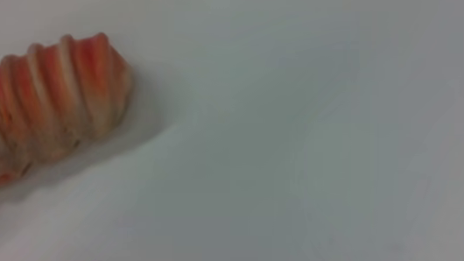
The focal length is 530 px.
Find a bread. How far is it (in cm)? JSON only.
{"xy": [29, 95], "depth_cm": 26.8}
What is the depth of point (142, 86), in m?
0.31
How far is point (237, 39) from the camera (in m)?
0.31
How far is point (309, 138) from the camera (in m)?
0.27
